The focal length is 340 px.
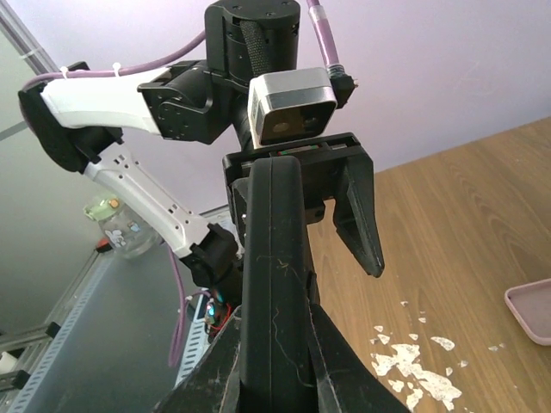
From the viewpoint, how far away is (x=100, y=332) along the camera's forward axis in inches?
27.64

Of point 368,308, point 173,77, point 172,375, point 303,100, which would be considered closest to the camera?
point 303,100

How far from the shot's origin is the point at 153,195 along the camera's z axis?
510 mm

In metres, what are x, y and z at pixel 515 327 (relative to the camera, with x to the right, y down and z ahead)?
(0.284, 0.142, 0.397)

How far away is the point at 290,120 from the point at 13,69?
2.725 feet

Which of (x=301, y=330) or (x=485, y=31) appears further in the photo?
(x=485, y=31)

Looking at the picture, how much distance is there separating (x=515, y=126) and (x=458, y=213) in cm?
33.1

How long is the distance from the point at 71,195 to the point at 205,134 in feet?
2.609

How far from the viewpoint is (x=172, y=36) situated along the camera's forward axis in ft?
2.141

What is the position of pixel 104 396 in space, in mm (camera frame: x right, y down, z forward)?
(-293, 321, 567)

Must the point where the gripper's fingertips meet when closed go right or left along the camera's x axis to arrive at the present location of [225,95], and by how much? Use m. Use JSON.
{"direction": "left", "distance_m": 0.047}

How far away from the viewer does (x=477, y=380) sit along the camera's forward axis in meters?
0.371

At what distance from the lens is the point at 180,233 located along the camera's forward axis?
1.703 feet

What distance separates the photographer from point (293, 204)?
74 mm

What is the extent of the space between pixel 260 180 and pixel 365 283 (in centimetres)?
49.4

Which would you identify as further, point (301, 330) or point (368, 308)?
point (368, 308)

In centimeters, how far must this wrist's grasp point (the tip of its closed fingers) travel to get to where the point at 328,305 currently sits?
45.8

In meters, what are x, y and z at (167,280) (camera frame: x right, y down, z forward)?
(-0.244, 0.161, 0.751)

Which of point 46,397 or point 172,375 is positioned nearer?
point 172,375

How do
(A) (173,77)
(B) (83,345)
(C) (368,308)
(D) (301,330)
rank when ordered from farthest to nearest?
(B) (83,345), (C) (368,308), (A) (173,77), (D) (301,330)

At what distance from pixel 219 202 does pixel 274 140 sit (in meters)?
0.699

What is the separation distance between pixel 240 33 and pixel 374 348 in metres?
0.406

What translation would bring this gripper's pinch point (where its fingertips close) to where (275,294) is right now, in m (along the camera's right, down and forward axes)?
(-0.001, -0.017, -0.033)

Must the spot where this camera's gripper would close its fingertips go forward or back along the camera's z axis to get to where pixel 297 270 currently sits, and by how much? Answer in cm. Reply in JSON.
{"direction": "back", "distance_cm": 3.0}

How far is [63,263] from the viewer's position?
3.521 feet

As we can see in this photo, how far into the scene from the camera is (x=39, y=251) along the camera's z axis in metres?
1.048

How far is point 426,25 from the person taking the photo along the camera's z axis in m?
0.627
